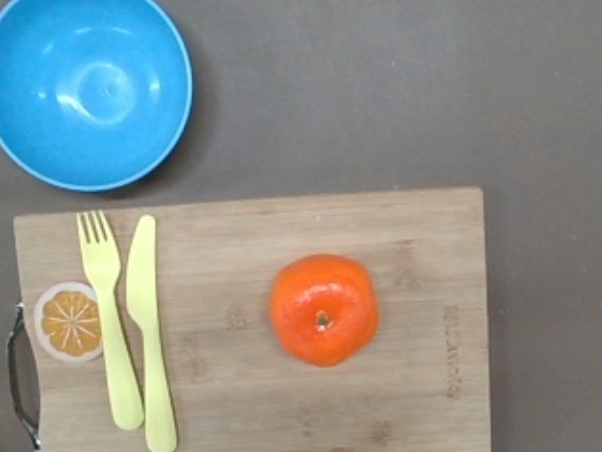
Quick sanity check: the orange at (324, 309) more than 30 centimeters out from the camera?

Yes.

